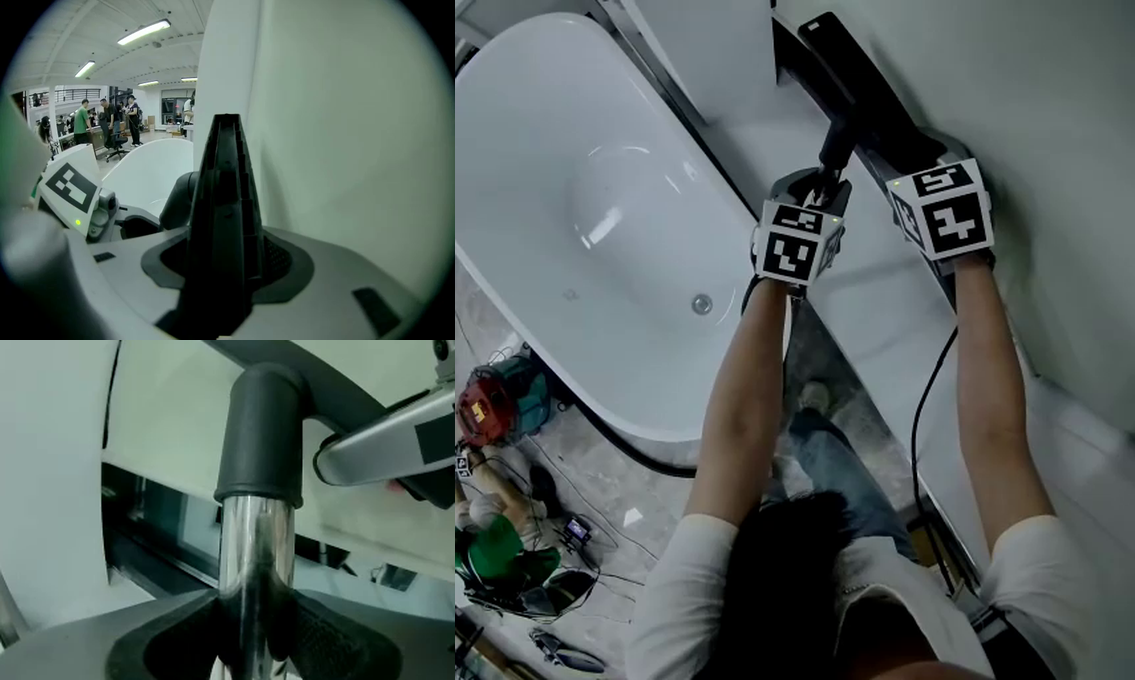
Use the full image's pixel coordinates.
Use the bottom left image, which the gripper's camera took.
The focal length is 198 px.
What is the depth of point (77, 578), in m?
0.291
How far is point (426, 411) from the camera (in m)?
0.067
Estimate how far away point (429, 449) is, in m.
0.071
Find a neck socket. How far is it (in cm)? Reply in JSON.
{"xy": [268, 431], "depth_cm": 8.7}
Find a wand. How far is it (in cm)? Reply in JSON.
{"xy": [255, 595], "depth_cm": 7.9}
